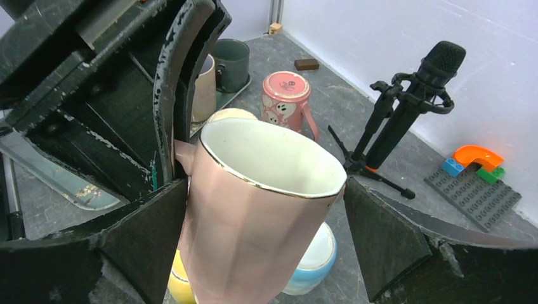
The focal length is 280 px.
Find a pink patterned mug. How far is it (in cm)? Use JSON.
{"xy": [285, 109], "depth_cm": 47.2}
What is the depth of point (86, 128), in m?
0.129
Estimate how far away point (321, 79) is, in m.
0.698
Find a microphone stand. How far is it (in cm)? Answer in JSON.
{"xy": [355, 166], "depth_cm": 47.8}
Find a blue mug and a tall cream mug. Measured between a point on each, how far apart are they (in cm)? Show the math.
Blue mug: at (318, 259), depth: about 31.6 cm
Tall cream mug: at (258, 249), depth: about 11.8 cm
Offset in the image plane: about 10.3 cm
Depth offset = 31.6 - 11.8 = 19.8 cm
Distance = sqrt(offset in the image plane^2 + depth offset^2) = sqrt(10.3^2 + 19.8^2) = 22.3 cm
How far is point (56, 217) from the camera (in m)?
0.410
